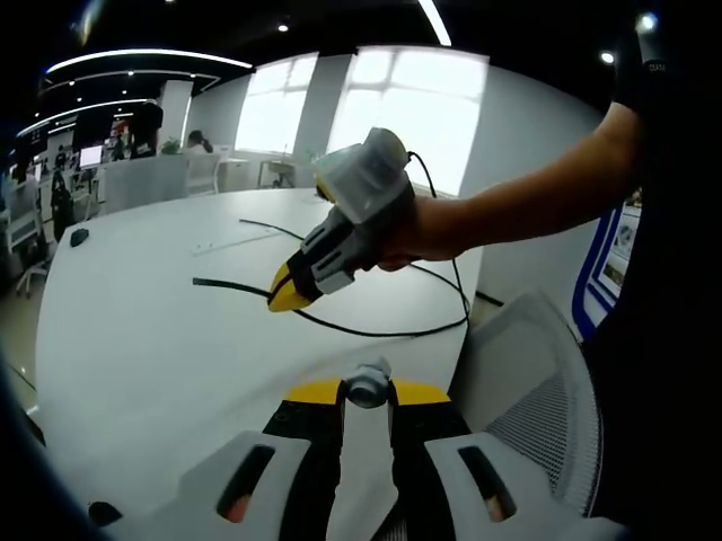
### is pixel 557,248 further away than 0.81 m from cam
Yes.

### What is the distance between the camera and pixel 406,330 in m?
0.42

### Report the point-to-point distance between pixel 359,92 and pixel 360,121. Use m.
0.46

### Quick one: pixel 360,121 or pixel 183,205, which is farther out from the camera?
pixel 360,121

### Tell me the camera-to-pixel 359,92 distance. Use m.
2.59

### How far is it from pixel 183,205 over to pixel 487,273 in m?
2.73

